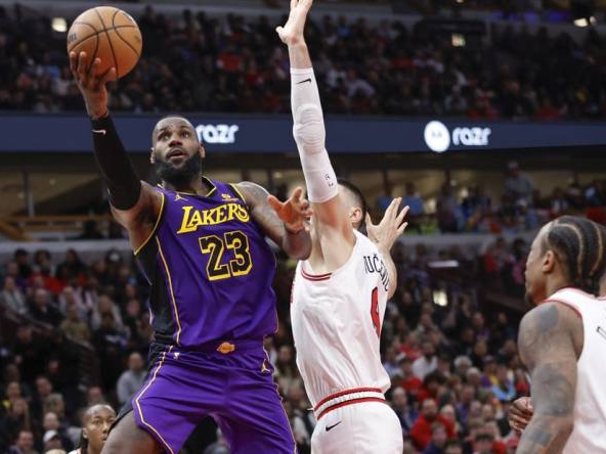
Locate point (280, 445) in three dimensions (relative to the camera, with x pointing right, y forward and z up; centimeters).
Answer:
(-11, 600, -107)

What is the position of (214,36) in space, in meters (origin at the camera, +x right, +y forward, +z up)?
(-1.84, 25.47, 3.97)

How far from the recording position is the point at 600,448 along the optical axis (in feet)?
13.7

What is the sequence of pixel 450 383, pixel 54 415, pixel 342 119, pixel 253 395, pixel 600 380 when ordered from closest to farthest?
1. pixel 600 380
2. pixel 253 395
3. pixel 54 415
4. pixel 450 383
5. pixel 342 119

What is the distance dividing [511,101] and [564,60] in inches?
143

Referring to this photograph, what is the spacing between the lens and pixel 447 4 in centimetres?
3204

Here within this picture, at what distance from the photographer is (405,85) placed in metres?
25.8

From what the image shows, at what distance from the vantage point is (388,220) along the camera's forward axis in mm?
7506

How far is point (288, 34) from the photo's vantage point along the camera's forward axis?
6265 mm

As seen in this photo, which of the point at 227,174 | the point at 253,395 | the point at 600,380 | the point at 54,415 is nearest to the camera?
the point at 600,380

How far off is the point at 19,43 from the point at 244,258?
58.0 ft

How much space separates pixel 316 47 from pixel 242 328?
836 inches

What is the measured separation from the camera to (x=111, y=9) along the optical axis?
6.23 m

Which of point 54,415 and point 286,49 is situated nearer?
point 54,415

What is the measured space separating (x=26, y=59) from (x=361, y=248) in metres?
17.0

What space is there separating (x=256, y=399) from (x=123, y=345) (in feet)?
36.9

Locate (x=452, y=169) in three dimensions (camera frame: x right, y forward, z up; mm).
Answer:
(3639, 29807, 1403)

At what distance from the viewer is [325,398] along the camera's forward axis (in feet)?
20.8

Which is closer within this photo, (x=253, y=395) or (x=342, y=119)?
(x=253, y=395)

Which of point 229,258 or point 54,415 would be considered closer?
point 229,258

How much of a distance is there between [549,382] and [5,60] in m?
19.1

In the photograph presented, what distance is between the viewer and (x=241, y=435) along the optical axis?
5993 mm

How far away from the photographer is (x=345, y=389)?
20.7 ft
